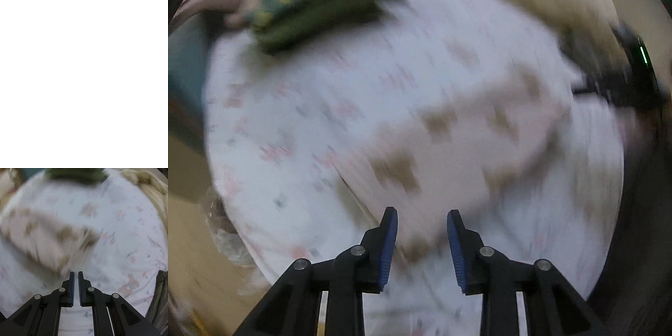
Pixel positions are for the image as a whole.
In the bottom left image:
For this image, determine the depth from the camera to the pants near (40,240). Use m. The range from the camera to the pants near (40,240) is 0.186 meters.
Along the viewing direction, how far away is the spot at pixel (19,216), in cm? The distance from the camera to the spot at pixel (19,216) is 20.1 centimeters.
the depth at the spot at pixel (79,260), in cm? The depth of the spot at pixel (79,260) is 18.1 centimeters.
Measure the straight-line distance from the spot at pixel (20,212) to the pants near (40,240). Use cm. The real-world distance between the spot at pixel (20,212) and the pants near (40,240) is approximately 17.6 centimeters.
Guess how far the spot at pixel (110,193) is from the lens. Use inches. Relative to the camera, the spot at pixel (110,193) sits at a depth of 10.9 inches.
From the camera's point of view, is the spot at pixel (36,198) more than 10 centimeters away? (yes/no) Yes.
